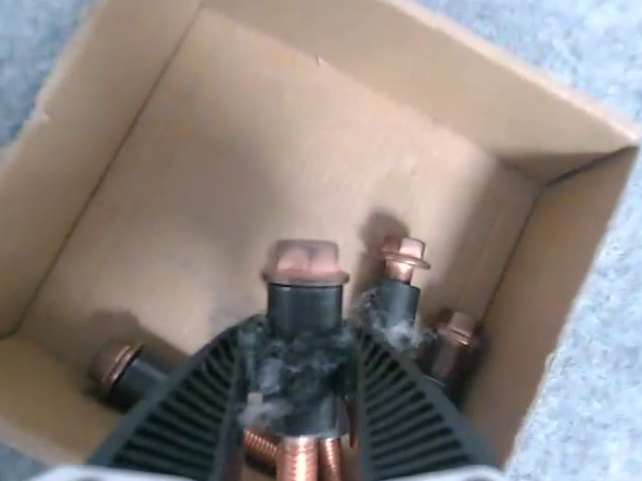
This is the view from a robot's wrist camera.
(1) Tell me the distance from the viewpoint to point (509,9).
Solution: 20 cm.
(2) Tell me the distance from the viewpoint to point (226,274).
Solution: 18 cm.
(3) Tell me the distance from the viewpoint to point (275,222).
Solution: 18 cm.
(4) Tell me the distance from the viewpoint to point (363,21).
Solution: 15 cm.
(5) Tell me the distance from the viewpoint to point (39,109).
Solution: 13 cm.
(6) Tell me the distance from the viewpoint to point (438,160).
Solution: 19 cm.
